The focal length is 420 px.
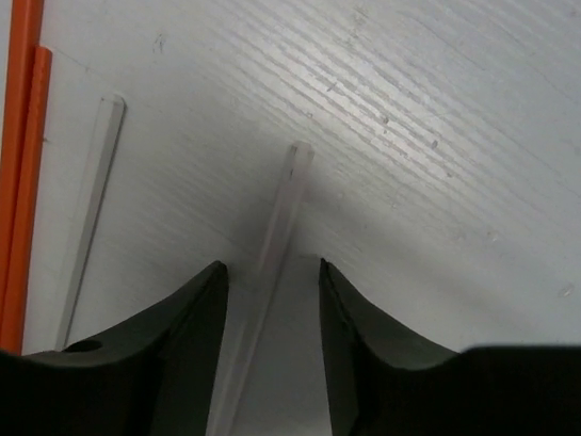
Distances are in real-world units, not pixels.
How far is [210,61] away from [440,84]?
0.252 feet

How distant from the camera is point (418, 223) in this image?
14.7 centimetres

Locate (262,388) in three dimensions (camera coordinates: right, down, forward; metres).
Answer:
(-0.011, 0.065, 0.157)

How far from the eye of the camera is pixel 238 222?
0.483 feet

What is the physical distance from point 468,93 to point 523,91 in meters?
0.02

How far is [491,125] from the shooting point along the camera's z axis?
0.14 m

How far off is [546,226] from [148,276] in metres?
0.14

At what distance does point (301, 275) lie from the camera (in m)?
0.15

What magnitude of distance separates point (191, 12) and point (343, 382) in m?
0.12

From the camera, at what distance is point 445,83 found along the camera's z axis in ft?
0.46

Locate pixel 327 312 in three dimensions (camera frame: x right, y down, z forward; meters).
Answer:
(0.010, 0.026, 0.112)

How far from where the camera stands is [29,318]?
15.4cm

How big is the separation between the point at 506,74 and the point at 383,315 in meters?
0.10

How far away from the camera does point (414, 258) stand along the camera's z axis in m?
0.15

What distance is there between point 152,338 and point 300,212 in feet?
0.26

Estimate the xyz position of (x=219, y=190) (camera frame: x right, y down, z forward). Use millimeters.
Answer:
(-25, -10, 145)

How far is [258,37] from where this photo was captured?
5.40 inches

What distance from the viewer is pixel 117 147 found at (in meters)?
0.14
